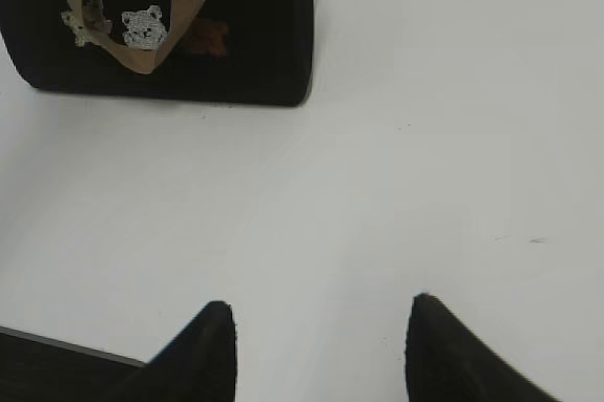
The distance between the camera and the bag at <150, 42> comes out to 419 mm.
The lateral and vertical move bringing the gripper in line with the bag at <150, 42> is 133 mm to the left and 40 mm up.
